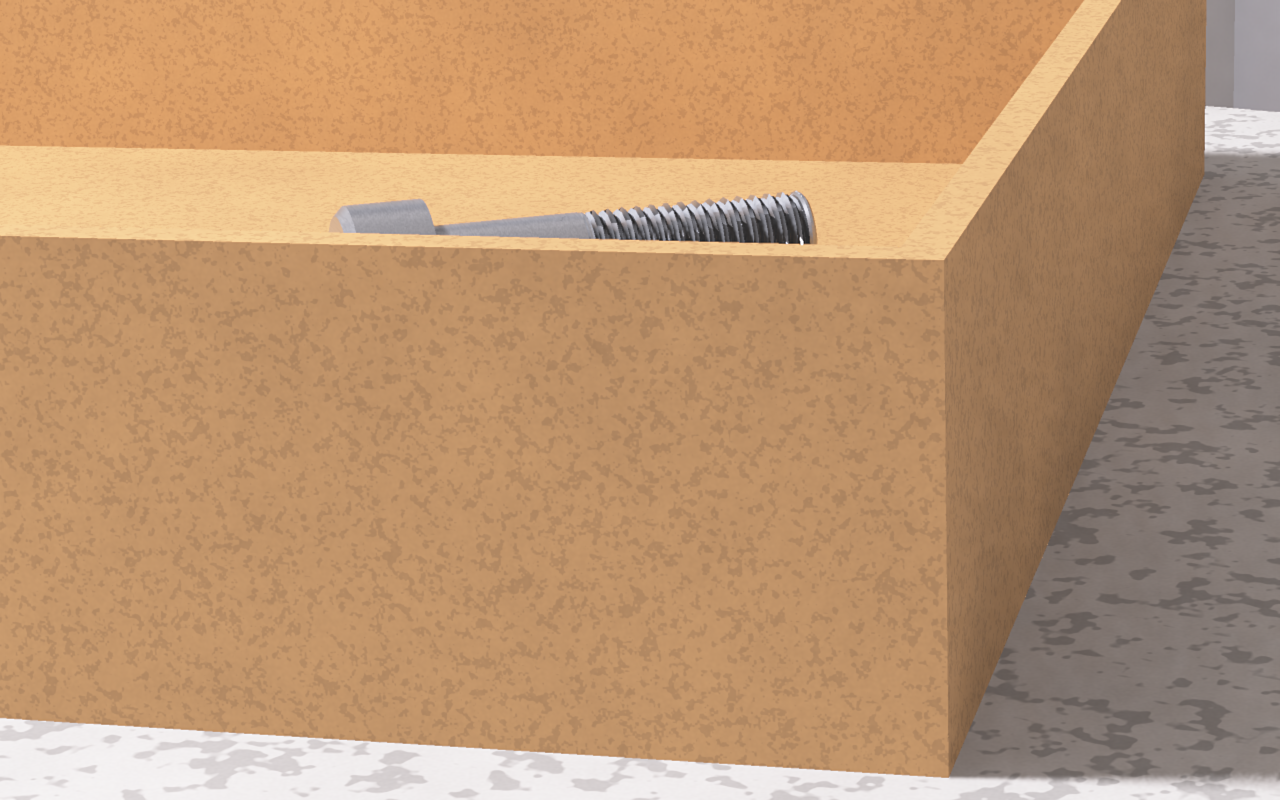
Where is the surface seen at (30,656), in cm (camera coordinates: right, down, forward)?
(-9.1, 3.8, 51.2)

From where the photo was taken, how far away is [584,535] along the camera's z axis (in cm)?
48.5

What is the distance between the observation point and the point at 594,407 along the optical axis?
0.479m

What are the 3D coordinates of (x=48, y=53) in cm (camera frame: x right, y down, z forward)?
(-15.8, -9.3, 91.4)

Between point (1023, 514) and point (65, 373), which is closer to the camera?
point (65, 373)

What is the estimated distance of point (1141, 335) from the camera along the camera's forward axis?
708 mm

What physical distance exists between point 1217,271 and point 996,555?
254 millimetres

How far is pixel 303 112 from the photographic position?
90.1 centimetres

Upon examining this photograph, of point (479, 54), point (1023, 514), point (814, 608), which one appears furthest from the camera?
point (479, 54)

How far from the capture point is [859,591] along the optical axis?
0.477 metres

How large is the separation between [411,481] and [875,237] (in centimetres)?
31.4

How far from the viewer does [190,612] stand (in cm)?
50.4

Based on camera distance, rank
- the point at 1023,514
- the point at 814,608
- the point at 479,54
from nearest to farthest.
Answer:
1. the point at 814,608
2. the point at 1023,514
3. the point at 479,54

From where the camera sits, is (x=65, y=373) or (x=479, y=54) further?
(x=479, y=54)

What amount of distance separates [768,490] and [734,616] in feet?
0.064

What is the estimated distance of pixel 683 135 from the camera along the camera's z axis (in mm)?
877

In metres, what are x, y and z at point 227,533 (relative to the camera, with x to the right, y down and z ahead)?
(-0.060, 0.019, 0.499)

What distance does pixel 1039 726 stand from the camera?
499mm

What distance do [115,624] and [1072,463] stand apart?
18.7 centimetres

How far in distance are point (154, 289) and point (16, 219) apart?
14.00 inches

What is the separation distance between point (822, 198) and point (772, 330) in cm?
36.1

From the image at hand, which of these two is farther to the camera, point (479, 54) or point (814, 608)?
point (479, 54)

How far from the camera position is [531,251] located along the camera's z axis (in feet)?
1.559
